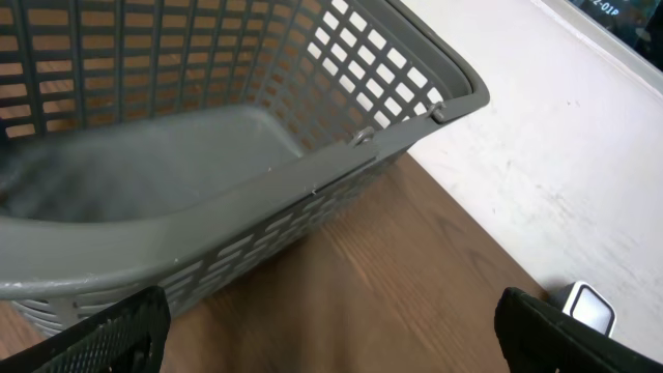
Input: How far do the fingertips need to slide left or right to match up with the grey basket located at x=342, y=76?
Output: Best guess: 1.1 centimetres right.
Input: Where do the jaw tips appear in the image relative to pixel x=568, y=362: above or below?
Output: The jaw tips appear above pixel x=568, y=362 in the image.
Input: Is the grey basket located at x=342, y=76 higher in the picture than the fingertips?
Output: Yes.
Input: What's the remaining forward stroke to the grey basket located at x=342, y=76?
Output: 38.8 centimetres along the approach axis.
